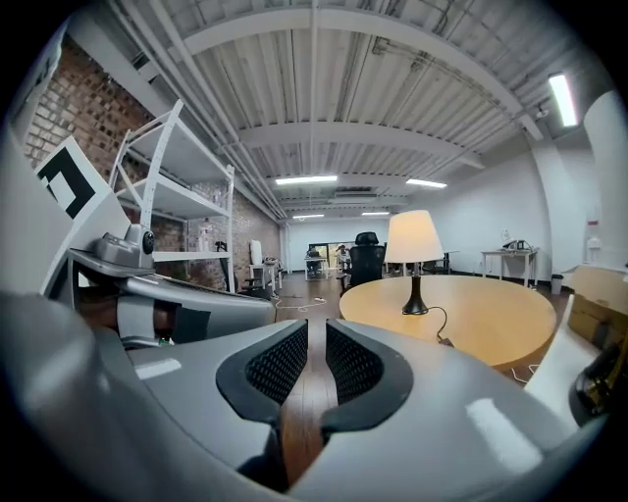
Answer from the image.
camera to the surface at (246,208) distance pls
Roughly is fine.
~342 cm
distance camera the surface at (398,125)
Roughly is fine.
~191 cm
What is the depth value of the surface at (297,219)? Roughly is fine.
~516 cm
